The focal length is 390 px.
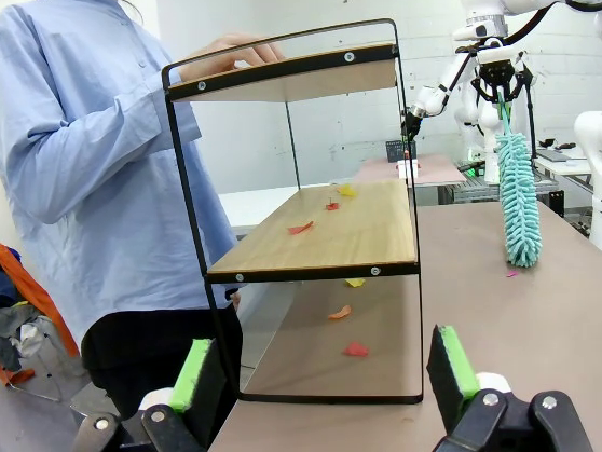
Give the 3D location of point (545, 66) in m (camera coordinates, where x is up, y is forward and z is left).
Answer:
(1.474, 2.913, -2.272)

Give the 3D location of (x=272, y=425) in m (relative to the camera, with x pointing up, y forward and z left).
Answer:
(-0.206, 0.368, 0.029)

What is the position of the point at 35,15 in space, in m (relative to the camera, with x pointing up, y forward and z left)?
(0.291, 0.392, 0.365)

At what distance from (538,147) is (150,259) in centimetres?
278.8

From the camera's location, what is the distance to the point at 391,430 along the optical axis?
33.7 centimetres

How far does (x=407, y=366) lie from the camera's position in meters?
0.431

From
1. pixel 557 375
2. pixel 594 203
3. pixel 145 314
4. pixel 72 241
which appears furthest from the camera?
pixel 594 203

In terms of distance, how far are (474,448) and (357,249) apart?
0.986 feet

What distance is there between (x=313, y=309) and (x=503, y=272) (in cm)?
33.6

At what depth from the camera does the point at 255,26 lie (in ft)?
10.076

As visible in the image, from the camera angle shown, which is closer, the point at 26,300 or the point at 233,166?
the point at 26,300

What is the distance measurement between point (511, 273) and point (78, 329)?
71.0cm

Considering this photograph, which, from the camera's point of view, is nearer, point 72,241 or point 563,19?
point 72,241

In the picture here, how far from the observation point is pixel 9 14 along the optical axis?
367 mm

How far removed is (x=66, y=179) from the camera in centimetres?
38.3

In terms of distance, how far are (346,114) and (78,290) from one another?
126.72 inches

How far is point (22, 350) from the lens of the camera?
156.5 centimetres

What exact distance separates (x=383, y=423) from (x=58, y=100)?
0.546 m

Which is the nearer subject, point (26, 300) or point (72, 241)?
point (72, 241)

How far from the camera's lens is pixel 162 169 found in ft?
1.756

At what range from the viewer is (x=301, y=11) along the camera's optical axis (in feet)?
10.468

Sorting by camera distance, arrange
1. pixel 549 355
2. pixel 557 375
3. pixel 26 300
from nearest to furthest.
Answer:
1. pixel 557 375
2. pixel 549 355
3. pixel 26 300

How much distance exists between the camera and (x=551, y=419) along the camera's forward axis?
77 mm
